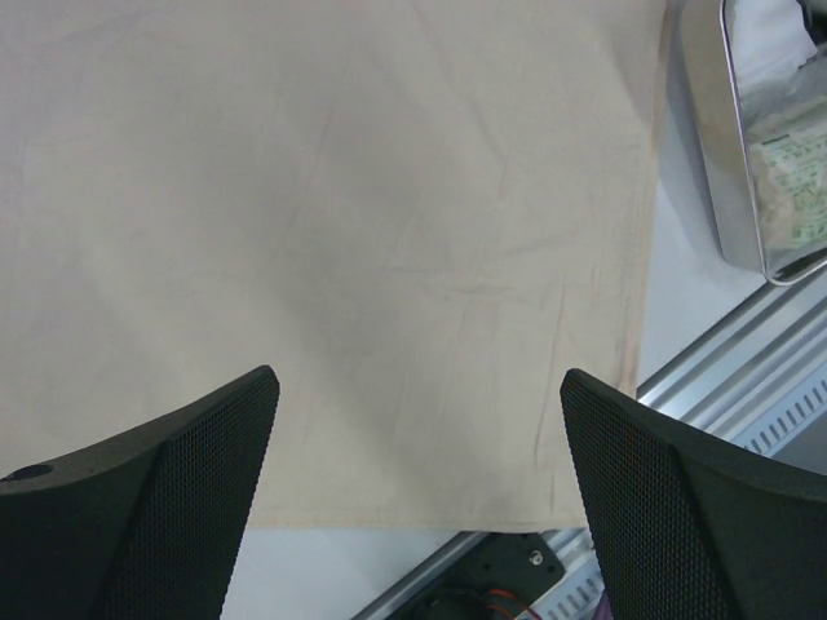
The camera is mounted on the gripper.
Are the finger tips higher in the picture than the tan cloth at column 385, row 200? No.
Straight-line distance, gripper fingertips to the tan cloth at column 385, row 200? About 9.9 inches.
